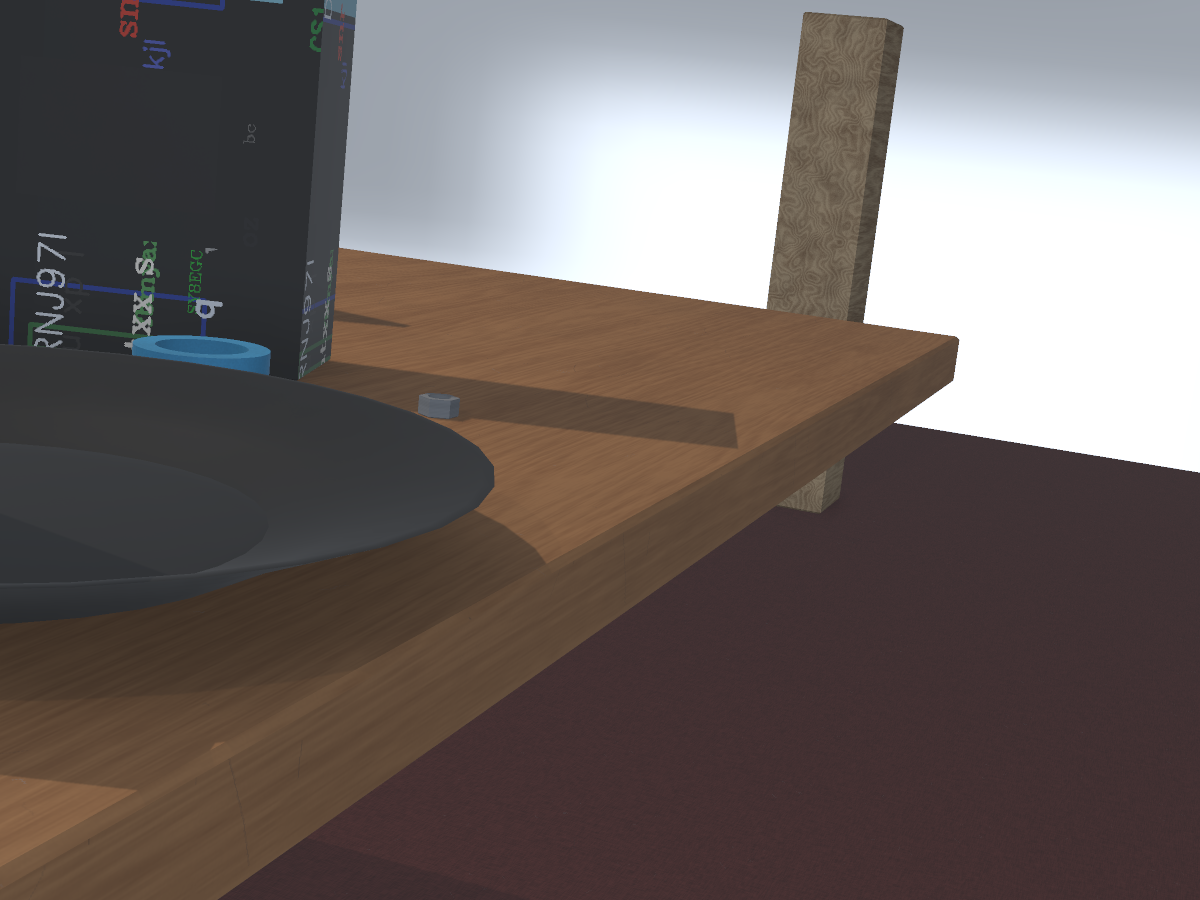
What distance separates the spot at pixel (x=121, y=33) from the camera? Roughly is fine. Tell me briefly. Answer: The camera is 62 centimetres from the spot at pixel (x=121, y=33).
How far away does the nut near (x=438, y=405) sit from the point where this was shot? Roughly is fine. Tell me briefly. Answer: That's 60 centimetres.
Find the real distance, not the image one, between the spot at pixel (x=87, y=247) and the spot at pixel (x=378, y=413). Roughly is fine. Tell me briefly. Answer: Around 21 centimetres, point to point.
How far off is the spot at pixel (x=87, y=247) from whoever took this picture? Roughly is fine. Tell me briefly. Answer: 64 centimetres, roughly.
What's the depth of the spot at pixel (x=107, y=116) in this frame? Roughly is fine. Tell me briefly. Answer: Roughly 63 centimetres from the viewpoint.
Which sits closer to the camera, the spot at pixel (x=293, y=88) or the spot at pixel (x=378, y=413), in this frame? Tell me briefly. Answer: The spot at pixel (x=378, y=413), it seems.
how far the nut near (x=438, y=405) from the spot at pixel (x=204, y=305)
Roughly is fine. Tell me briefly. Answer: Somewhere around 11 centimetres.
